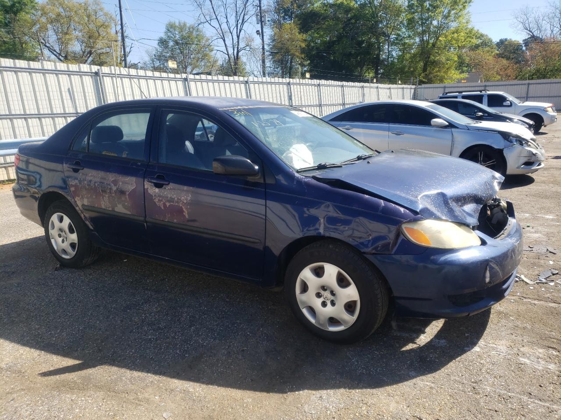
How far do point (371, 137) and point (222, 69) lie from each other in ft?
141

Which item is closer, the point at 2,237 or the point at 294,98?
the point at 2,237

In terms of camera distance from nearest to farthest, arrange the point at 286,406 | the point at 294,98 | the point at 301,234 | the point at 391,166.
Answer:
the point at 286,406 < the point at 301,234 < the point at 391,166 < the point at 294,98

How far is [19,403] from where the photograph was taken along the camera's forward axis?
2480 mm

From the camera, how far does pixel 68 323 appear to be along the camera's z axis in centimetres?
336

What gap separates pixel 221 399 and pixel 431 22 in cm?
5302

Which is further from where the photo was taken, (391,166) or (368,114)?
(368,114)

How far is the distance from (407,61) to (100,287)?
52311 mm

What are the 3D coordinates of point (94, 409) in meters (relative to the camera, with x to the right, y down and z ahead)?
(-1.04, 1.12, 2.42)

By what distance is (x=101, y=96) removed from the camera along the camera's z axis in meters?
11.5

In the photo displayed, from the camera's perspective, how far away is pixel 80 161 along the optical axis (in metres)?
4.05

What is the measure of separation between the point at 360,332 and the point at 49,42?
50879 millimetres

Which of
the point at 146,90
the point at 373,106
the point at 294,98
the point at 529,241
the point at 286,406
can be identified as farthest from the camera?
the point at 294,98

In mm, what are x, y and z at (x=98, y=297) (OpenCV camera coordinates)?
(-1592, 770, 3787)

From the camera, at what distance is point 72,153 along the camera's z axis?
414 centimetres

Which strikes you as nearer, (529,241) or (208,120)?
(208,120)

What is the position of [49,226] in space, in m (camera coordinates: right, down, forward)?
(-2.36, 0.17, 4.42)

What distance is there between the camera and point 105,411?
240 cm

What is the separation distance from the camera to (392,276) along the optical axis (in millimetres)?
2668

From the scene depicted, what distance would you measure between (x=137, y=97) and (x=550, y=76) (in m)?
40.8

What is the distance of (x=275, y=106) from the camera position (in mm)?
4020

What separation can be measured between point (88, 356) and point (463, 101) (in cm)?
1165

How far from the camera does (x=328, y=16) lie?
51000mm
